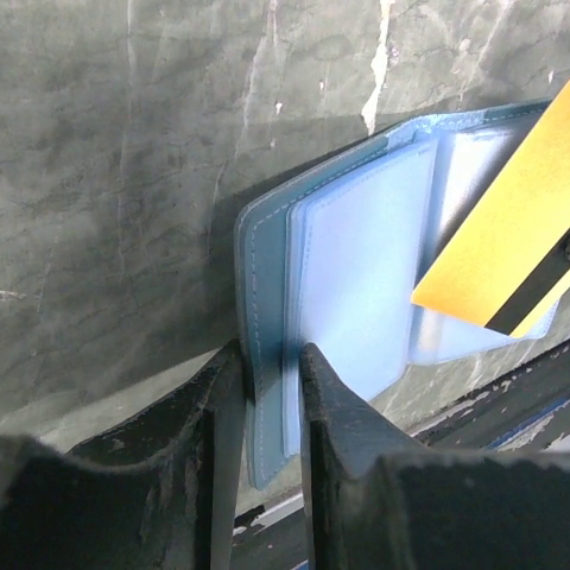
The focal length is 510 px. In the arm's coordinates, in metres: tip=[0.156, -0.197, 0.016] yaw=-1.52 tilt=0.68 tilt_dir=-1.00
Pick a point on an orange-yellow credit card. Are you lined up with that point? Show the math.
Orange-yellow credit card: at (539, 203)
Where the gripper would land, going straight down: (272, 348)
Offset right in the image ~ 0.090 m
Offset up in the image ~ 0.030 m
Image right, in the arm's axes = (cos(yaw), sin(yaw)) = (cos(-1.52), sin(-1.52)) = (0.051, -0.999)
Image up, in the arm's axes = (-sin(yaw), cos(yaw)) = (0.999, 0.051)
Move = offset right * image right + offset up * image up = 0.090 * (0.051, -0.999) + 0.030 * (0.999, 0.051) = (0.035, -0.088) m
Target = tip + move = (0.156, -0.197) + (0.035, -0.088) = (0.191, -0.285) m
Distance to move = sqrt(0.035**2 + (-0.088)**2) = 0.095 m
Lined up (within 0.02 m)? 0.095 >= 0.02, so no
